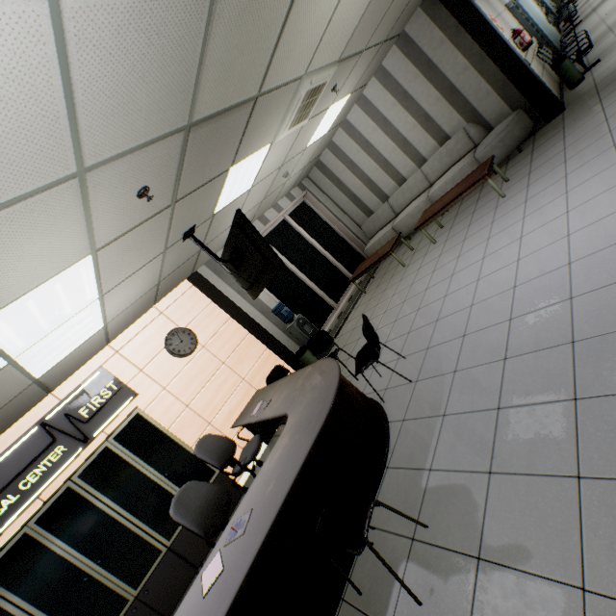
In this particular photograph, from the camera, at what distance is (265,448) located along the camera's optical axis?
5.75m

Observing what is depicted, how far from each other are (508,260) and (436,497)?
2.81 metres

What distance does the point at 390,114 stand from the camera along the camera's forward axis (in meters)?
7.15

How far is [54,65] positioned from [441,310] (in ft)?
13.6

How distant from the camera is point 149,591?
3.91m

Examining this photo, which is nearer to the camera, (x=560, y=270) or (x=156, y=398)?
(x=560, y=270)

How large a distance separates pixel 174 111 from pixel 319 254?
643cm

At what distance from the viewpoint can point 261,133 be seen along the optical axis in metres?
3.98

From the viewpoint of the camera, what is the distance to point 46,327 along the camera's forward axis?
309 centimetres

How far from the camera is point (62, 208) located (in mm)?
2100

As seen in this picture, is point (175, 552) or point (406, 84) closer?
point (175, 552)

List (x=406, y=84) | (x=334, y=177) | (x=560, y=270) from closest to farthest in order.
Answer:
(x=560, y=270) < (x=406, y=84) < (x=334, y=177)

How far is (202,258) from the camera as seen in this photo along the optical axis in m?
6.13

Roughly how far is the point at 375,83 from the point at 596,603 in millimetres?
8408

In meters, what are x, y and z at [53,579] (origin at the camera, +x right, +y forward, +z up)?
(-2.95, 3.57, -3.15)

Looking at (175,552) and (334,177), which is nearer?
(175,552)

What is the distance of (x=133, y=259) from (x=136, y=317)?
2111 millimetres

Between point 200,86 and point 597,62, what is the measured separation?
8.20 meters

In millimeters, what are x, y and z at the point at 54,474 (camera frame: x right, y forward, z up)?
(-3506, 4258, -2309)

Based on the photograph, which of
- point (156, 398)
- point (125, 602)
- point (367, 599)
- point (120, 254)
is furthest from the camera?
point (156, 398)

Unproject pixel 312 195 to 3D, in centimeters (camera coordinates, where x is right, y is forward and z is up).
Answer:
(13, 909, 331)

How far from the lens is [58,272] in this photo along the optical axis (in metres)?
2.59

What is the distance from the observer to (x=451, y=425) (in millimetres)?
2570
